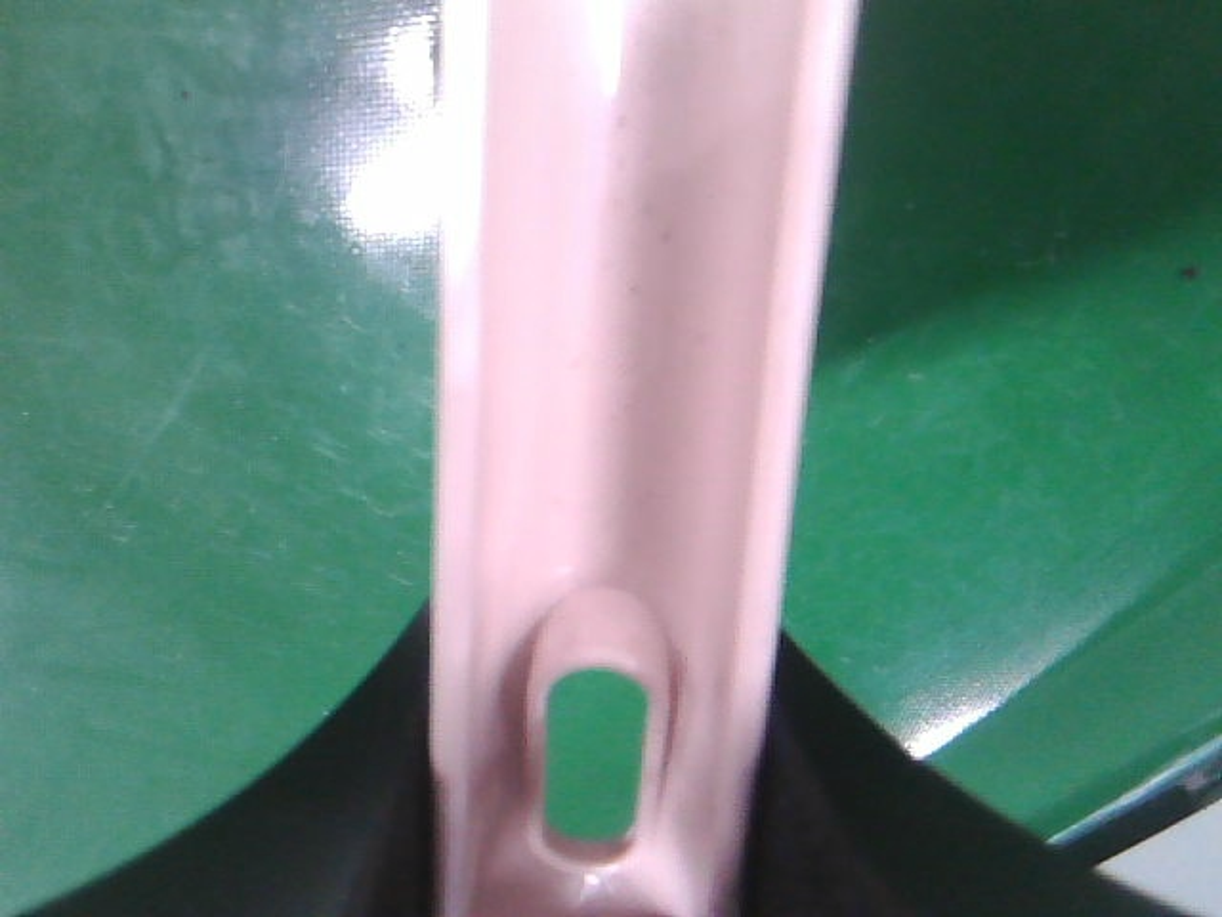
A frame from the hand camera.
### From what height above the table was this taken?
152 millimeters

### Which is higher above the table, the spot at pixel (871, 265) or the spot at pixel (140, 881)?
the spot at pixel (140, 881)

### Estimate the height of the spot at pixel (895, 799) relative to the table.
105 millimeters

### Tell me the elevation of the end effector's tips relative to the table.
69 millimeters

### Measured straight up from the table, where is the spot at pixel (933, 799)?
104 millimeters

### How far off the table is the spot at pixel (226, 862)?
119 millimeters

